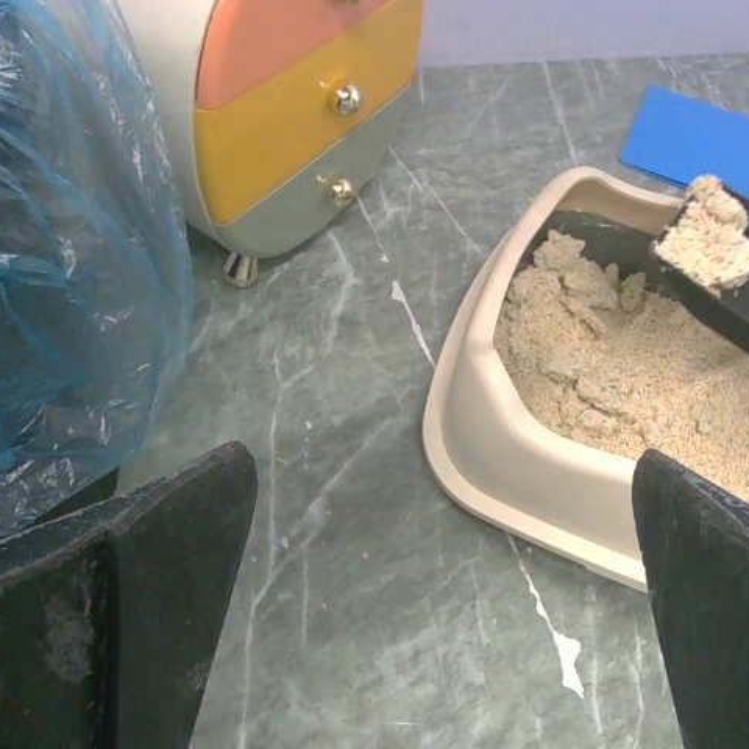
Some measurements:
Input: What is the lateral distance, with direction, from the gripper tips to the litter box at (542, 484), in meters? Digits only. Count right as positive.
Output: 0.046
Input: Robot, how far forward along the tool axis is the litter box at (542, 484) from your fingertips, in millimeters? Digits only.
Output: 116
